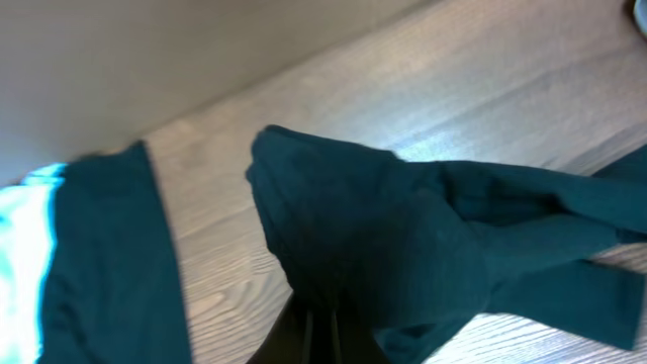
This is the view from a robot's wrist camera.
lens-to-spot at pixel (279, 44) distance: 0.41 metres
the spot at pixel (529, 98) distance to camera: 0.41 metres
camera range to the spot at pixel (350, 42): 0.46 metres
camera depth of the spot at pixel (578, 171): 0.38 metres
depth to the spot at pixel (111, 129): 0.44 metres
